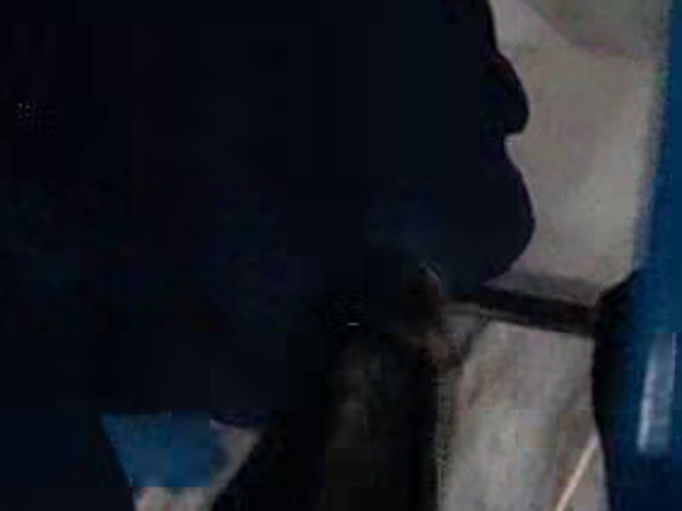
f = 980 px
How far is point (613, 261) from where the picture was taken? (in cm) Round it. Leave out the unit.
79

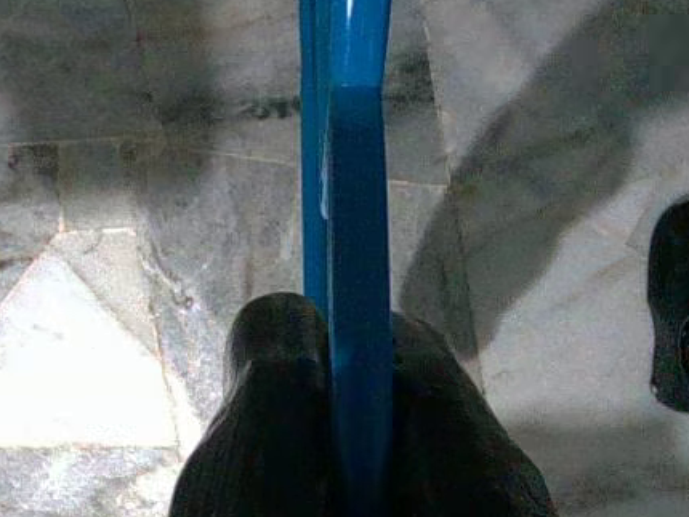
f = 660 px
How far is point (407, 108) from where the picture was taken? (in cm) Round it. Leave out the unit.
61

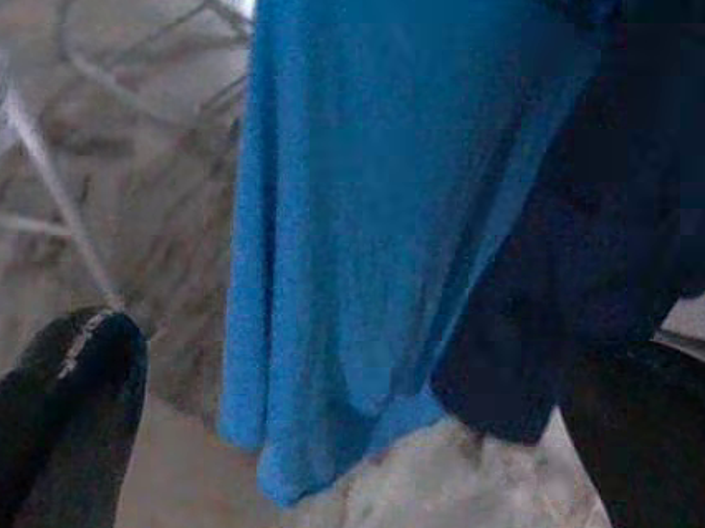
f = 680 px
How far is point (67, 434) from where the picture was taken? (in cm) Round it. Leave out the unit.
7

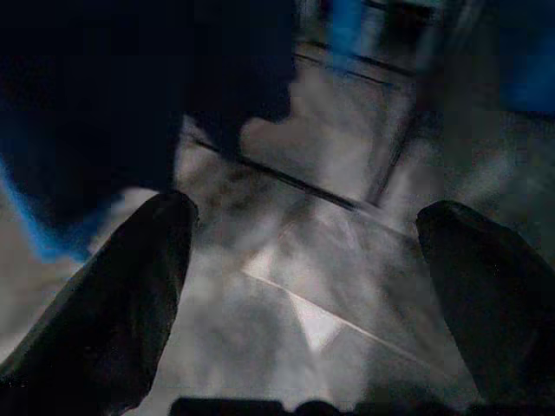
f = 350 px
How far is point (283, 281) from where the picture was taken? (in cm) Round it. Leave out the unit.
79

